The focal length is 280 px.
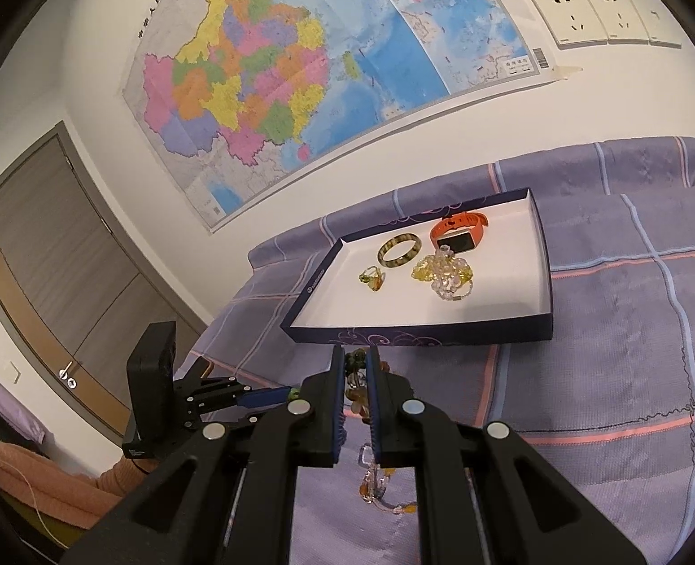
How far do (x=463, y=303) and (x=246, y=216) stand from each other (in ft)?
2.015

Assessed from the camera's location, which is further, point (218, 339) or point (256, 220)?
point (256, 220)

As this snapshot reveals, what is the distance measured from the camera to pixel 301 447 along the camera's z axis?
6.8cm

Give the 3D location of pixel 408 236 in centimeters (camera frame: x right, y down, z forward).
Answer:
(8.4, -6.4, 37.6)

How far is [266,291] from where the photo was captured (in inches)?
20.95

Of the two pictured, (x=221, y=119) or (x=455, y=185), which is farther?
(x=221, y=119)

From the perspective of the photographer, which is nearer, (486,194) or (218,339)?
(486,194)

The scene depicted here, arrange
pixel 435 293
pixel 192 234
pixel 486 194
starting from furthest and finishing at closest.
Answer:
pixel 192 234 → pixel 486 194 → pixel 435 293

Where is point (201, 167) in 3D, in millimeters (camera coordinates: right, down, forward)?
(-390, -307, 616)

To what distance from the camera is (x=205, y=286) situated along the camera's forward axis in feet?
4.001

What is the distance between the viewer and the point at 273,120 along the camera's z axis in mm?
439

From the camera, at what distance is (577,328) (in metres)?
0.153

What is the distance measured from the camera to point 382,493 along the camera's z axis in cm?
15.0

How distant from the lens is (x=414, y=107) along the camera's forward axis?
1.085 ft

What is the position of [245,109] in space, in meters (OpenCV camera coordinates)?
(-0.202, -0.341, 0.440)

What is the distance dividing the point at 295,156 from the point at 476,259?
1.262 feet

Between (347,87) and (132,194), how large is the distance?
45.88 inches

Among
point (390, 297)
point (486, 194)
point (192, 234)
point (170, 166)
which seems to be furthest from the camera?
point (192, 234)

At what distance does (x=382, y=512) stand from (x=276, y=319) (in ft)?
1.099

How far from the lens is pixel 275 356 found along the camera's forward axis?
353mm

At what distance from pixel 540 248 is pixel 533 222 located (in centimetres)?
5.1

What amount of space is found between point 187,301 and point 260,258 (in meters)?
1.001

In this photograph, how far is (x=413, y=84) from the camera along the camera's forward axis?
0.998ft
